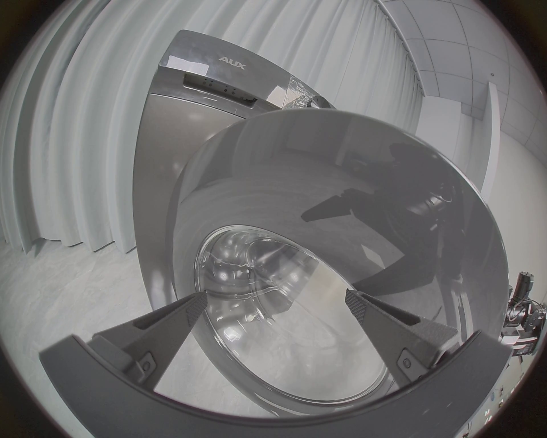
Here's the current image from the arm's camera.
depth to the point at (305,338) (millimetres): 596
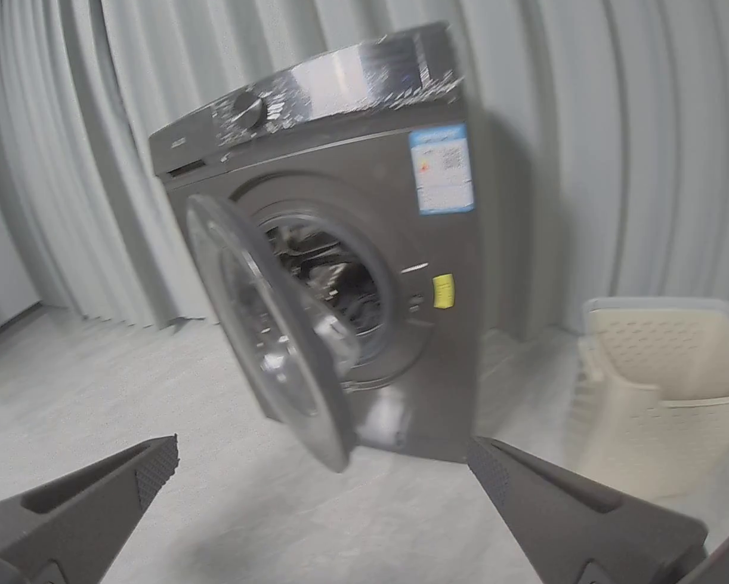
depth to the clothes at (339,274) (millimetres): 865
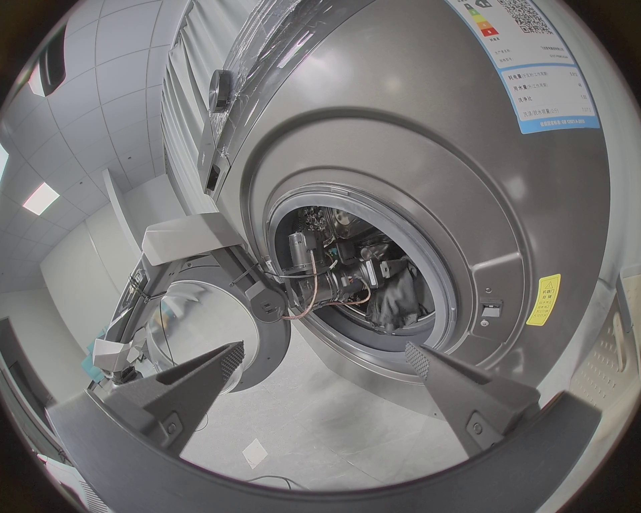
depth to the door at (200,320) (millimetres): 362
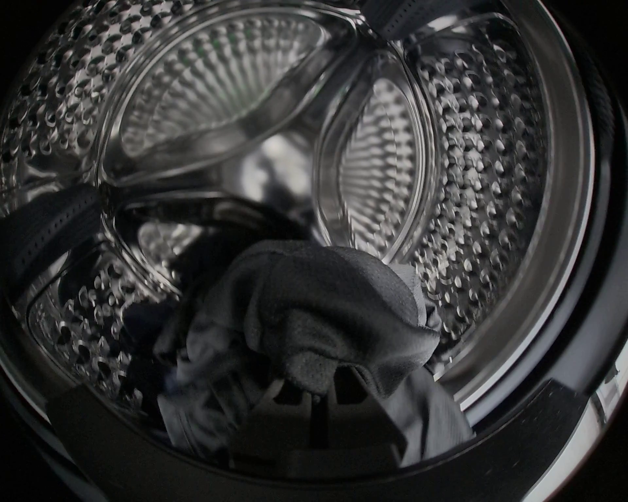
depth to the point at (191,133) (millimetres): 131
